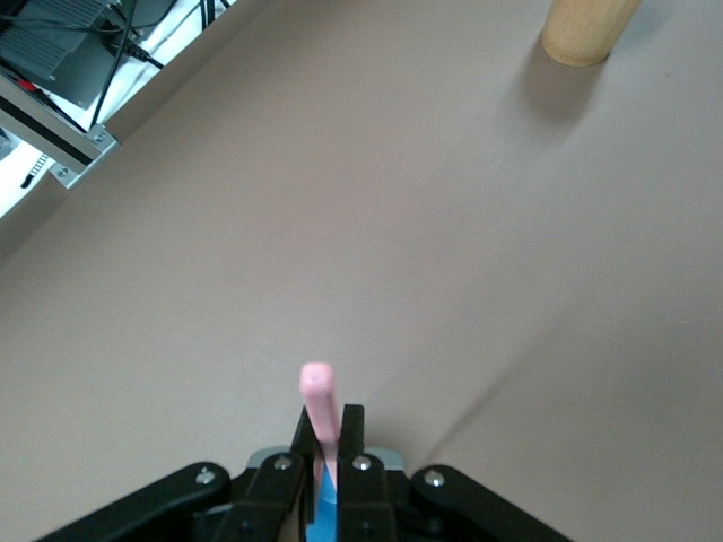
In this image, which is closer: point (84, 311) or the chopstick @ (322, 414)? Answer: the chopstick @ (322, 414)
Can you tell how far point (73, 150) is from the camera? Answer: 489 millimetres
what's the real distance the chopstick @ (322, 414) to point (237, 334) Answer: 363 millimetres
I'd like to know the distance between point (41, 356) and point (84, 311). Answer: 65 millimetres
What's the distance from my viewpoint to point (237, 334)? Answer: 457 millimetres
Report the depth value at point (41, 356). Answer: 475 millimetres
